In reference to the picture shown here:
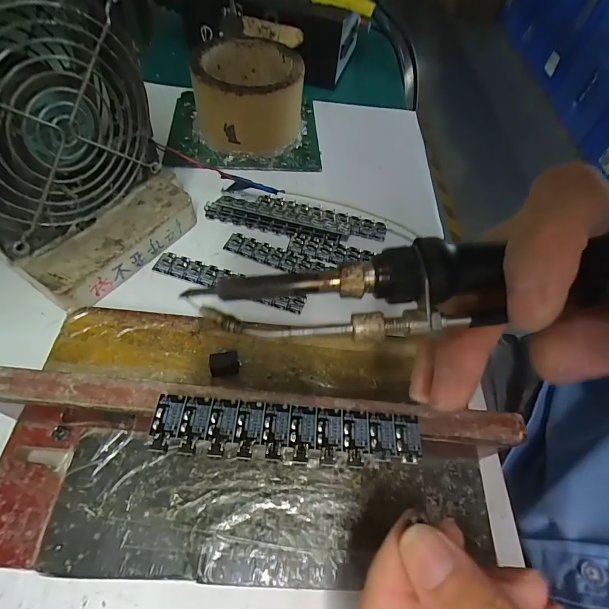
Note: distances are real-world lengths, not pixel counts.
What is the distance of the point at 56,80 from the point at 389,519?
268 mm

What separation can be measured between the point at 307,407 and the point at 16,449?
0.143 metres

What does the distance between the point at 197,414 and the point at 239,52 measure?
0.329 m

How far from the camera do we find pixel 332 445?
0.470ft

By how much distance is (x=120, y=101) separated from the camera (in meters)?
0.212

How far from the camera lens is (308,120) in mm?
370

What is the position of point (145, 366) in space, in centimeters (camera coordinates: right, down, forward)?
(-8.8, 3.4, 20.1)

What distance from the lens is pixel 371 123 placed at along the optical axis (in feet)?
1.350

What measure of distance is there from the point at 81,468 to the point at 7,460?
35mm

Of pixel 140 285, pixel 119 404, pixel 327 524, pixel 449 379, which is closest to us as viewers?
pixel 449 379

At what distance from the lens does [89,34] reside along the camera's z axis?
0.177 m

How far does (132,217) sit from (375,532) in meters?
0.237

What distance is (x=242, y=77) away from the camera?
350 mm

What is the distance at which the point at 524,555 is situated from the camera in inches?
9.53

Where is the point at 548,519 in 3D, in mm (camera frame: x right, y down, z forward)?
(156, 138, 231)

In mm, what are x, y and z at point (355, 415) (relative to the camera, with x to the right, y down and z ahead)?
(21, 47, 151)

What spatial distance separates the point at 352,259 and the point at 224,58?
0.733 ft

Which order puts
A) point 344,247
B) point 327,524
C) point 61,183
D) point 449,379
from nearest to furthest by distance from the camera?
point 449,379
point 327,524
point 61,183
point 344,247

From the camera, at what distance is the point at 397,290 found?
12.0 centimetres

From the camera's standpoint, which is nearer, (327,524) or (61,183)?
(327,524)

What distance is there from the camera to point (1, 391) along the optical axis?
14.4 centimetres

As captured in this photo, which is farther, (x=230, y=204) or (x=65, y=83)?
(x=230, y=204)
